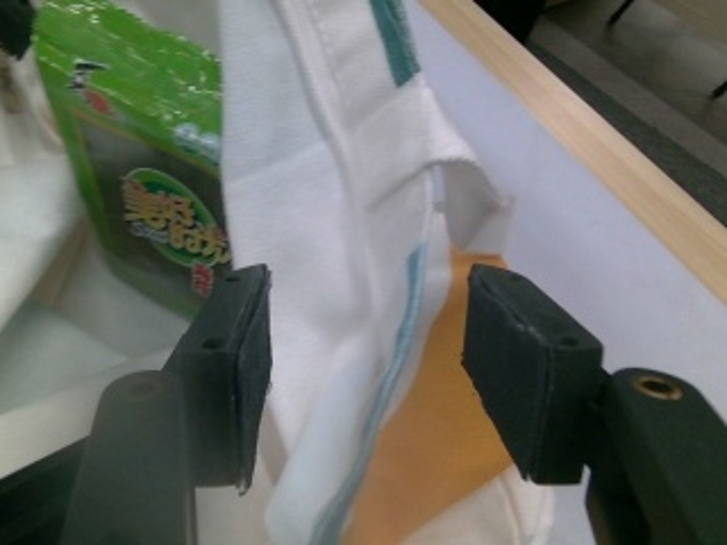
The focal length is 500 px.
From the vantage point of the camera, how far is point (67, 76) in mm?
167

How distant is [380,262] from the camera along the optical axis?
155 mm

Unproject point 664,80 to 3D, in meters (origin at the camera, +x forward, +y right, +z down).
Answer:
(1.486, 0.866, -0.555)

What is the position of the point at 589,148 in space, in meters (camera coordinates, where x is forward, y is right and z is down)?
(0.381, 0.168, -0.093)

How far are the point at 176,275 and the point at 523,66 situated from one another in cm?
34.8

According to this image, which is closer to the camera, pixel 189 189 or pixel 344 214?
pixel 344 214

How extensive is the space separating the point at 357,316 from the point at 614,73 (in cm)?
164.2

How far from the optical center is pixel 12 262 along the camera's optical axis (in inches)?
7.24

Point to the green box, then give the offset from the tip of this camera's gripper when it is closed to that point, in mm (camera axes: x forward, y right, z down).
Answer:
[148, 171], offset (75, -85, -46)

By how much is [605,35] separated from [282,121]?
1787 mm

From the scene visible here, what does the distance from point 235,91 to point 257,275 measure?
0.249ft

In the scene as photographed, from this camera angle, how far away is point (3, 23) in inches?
6.68

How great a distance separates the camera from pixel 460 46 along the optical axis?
0.41 m

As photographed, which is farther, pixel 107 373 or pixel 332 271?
pixel 107 373

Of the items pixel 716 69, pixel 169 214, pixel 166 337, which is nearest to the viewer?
pixel 169 214

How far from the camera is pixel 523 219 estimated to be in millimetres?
316

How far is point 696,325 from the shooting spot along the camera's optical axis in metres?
0.28

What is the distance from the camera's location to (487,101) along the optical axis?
1.234 ft
